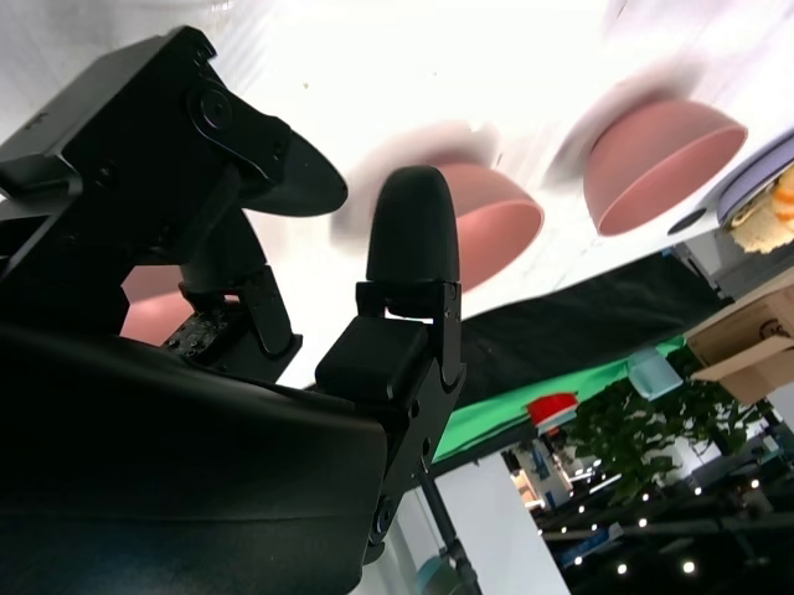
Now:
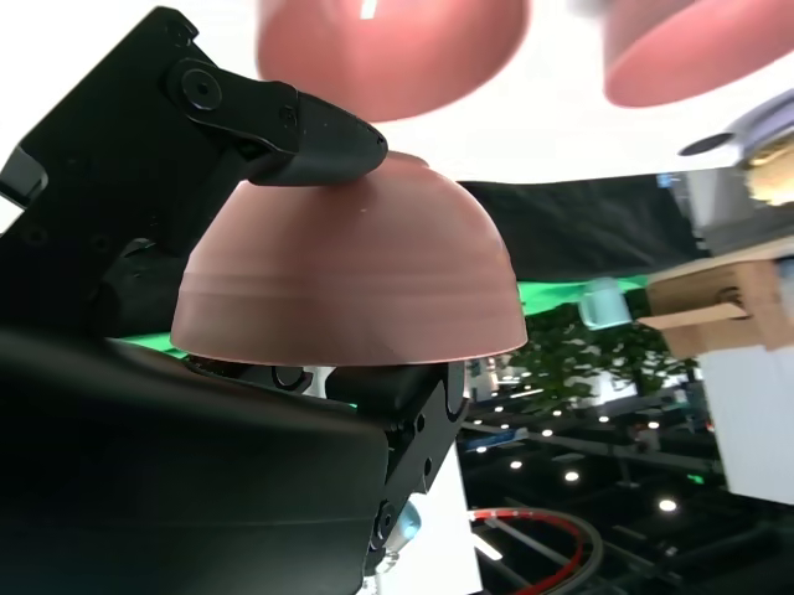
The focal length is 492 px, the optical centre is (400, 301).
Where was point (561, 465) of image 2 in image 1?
[672, 557]
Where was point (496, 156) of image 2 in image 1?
[521, 279]
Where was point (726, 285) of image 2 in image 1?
[764, 320]
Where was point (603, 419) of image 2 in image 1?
[698, 491]
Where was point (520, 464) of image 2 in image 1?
[626, 567]
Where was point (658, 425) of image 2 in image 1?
[759, 483]
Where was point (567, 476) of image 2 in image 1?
[684, 568]
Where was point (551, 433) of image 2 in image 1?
[647, 522]
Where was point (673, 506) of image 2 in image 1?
out of view
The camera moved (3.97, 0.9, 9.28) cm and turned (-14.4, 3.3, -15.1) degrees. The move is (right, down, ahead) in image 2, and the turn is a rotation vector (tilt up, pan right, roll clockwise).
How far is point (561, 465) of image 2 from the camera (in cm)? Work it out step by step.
Match in image 1: (672, 557)
Lens distortion: small
Without the rotation = (672, 557) rotated by (14.4, -3.3, 15.1) degrees = (560, 461)
Disparity in y = 461 - 465 = -4 px, too small to triangulate
Depth ~ 562.6 cm
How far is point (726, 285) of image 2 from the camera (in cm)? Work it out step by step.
Match in image 1: (764, 320)
Lens distortion: small
Without the rotation = (764, 320) rotated by (14.4, -3.3, 15.1) degrees = (721, 286)
Disparity in x = 721 - 726 = -5 px, too small to triangulate
Depth ~ 183.4 cm
